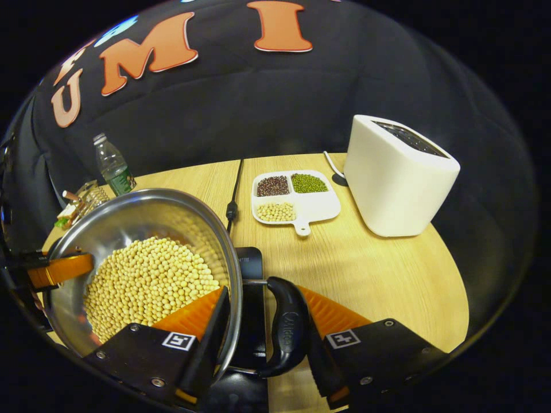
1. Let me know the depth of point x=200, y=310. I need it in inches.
3.5in
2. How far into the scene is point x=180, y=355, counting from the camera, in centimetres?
4.2cm
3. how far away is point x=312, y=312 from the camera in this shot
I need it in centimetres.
9.2cm
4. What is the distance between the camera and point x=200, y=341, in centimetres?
6.0cm
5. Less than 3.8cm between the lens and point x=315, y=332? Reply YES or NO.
NO
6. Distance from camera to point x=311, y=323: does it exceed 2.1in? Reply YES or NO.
YES
